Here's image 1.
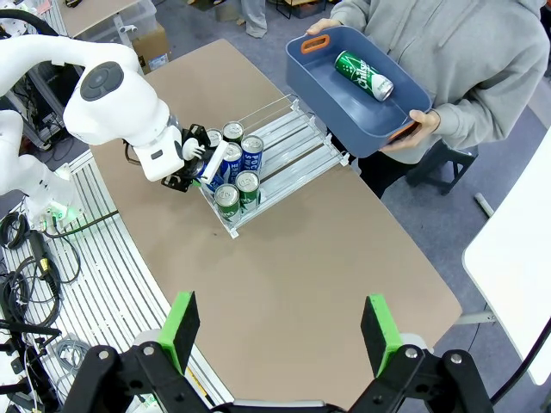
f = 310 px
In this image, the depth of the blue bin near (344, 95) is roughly 650 mm.
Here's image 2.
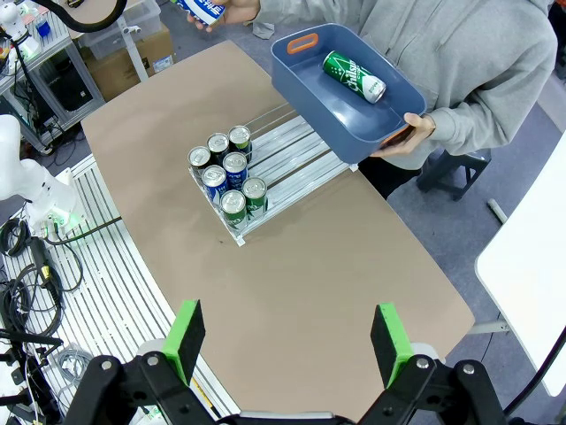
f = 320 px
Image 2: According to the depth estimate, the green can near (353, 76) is 588 mm from the camera.
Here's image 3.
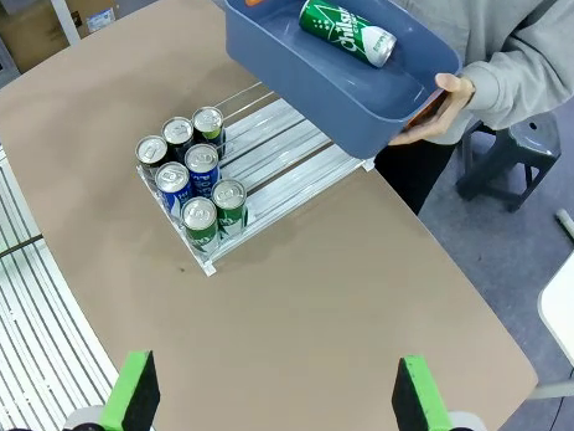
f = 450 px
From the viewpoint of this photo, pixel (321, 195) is 822 mm away.
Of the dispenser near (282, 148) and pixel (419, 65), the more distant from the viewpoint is the dispenser near (282, 148).
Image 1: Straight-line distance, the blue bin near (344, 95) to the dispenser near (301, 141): 228 mm.
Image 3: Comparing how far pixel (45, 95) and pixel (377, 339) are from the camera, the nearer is pixel (377, 339).
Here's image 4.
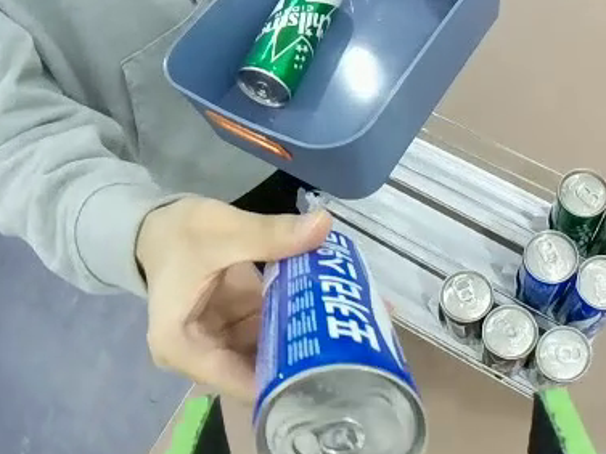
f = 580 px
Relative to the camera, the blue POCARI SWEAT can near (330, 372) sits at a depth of 179 mm.
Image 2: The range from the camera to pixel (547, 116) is 2212 mm.
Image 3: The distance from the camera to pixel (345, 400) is 683 mm.
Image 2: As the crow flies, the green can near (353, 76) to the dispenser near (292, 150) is 300 mm.
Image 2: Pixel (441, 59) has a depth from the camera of 539 mm.
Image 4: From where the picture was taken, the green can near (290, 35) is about 480 mm away.
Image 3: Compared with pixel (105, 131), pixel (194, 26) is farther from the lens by 129 mm.
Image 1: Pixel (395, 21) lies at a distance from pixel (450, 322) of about 758 mm.
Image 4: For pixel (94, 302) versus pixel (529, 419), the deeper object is pixel (94, 302).
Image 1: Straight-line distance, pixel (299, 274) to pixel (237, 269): 149 mm.
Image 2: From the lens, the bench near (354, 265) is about 751 mm away.
